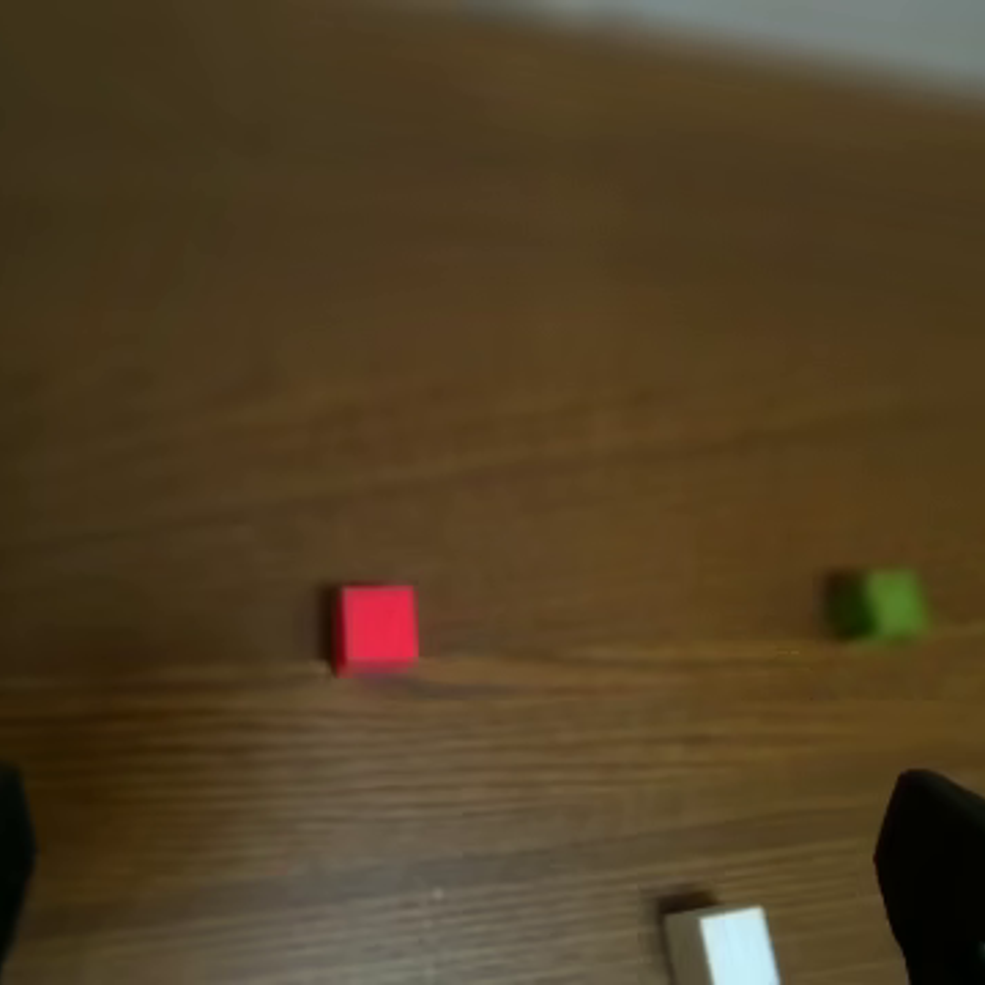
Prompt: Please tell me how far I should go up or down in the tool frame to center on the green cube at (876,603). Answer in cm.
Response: Shift 14.2 cm down.

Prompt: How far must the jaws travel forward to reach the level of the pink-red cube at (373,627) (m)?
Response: About 0.192 m.

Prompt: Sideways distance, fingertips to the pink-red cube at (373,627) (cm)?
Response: Probably 3.8 cm left.

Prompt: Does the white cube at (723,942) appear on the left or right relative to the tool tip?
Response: Right.

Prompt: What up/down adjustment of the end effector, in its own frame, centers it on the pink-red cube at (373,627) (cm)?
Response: Move 11.1 cm down.

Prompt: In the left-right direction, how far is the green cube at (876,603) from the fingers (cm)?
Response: Around 17.3 cm right.

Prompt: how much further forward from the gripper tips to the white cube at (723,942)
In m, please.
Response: About 0.143 m, forward only.

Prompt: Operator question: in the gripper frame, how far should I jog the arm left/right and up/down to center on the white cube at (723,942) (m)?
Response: It's 0.090 m right and 0.206 m down.

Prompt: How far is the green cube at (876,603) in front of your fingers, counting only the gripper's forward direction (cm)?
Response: Looks like 26.6 cm.

